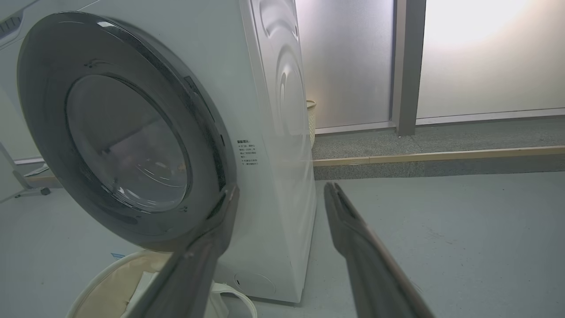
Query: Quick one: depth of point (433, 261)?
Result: It's roughly 62.9 centimetres from the lens.
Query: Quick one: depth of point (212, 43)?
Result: It's roughly 32.4 centimetres from the lens.
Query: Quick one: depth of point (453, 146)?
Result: It's roughly 98.4 centimetres from the lens.
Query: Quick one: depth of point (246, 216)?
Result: It's roughly 45.6 centimetres from the lens.
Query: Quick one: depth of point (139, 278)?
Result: It's roughly 59.1 centimetres from the lens.
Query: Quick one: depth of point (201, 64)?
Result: It's roughly 34.1 centimetres from the lens.
